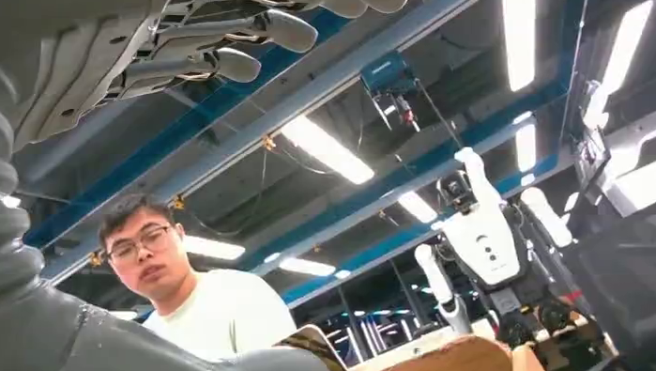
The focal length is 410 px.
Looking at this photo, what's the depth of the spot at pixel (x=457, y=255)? 1.89 metres
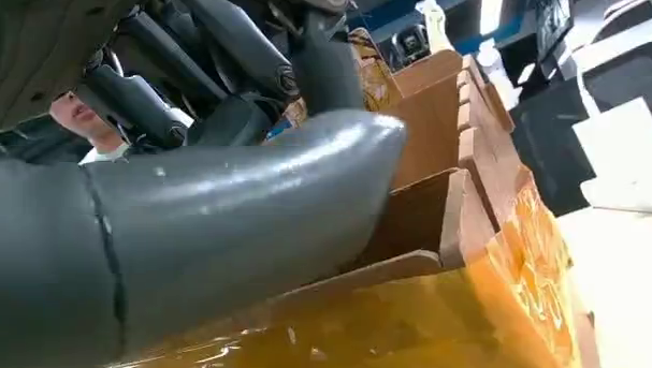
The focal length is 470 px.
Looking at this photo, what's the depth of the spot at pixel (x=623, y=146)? 0.39 metres
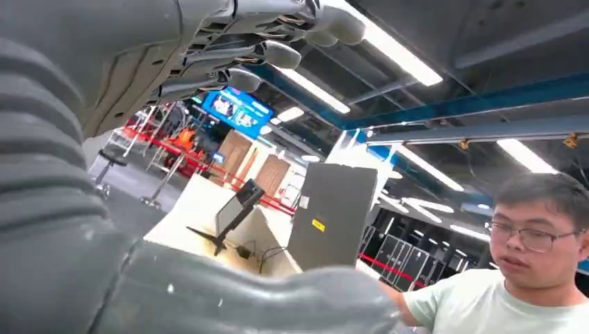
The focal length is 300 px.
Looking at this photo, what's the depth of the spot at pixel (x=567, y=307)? 0.60 metres
